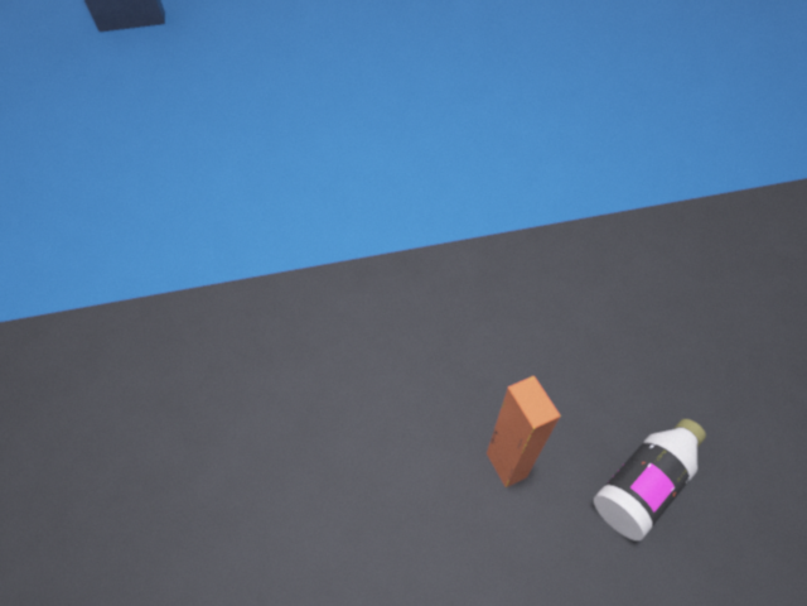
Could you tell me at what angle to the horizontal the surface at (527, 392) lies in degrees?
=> 0
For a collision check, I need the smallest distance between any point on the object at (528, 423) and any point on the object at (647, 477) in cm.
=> 7.0
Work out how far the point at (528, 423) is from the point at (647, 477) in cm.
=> 18.0
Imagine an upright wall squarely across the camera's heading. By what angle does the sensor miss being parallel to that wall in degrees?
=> 55
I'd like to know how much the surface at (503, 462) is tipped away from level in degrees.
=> 90
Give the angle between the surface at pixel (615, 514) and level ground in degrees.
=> 90
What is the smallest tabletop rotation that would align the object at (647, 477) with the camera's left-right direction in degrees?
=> 42
